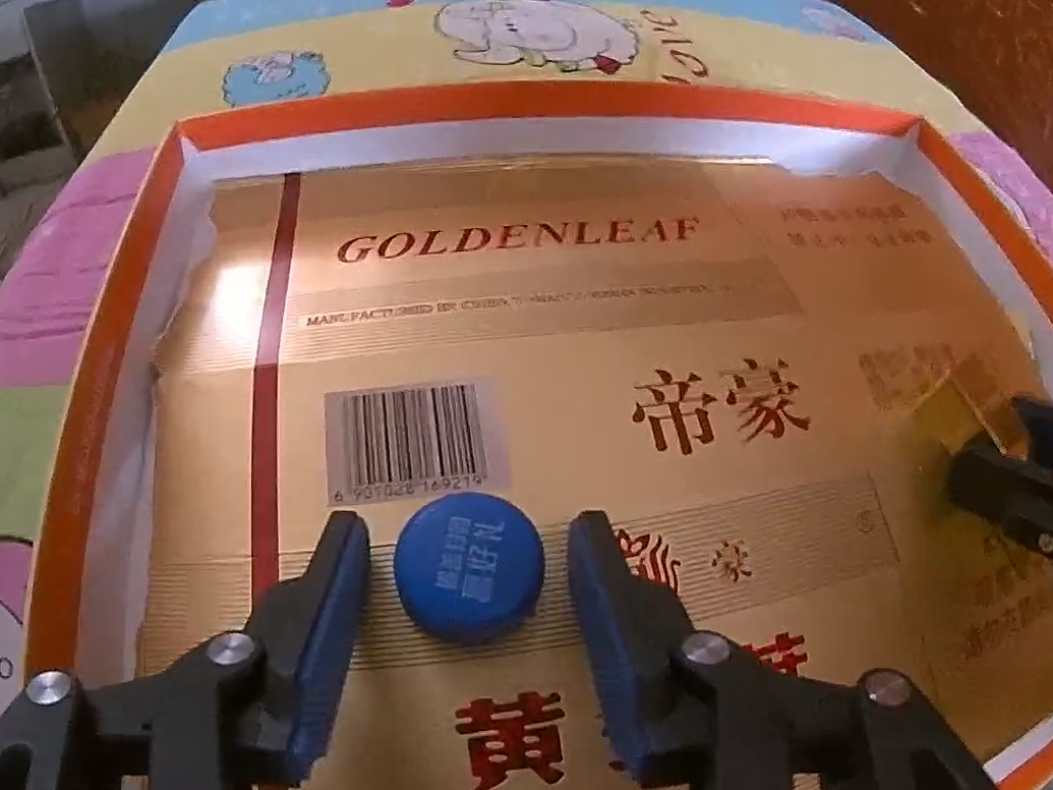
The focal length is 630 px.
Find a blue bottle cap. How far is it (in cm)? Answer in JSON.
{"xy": [470, 560], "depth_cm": 10.9}
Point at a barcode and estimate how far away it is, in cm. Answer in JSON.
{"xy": [391, 441], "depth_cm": 13.8}
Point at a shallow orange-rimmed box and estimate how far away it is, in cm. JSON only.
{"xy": [98, 483], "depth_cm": 11.5}
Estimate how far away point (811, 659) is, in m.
0.111
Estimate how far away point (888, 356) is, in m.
0.159
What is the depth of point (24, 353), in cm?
15.6
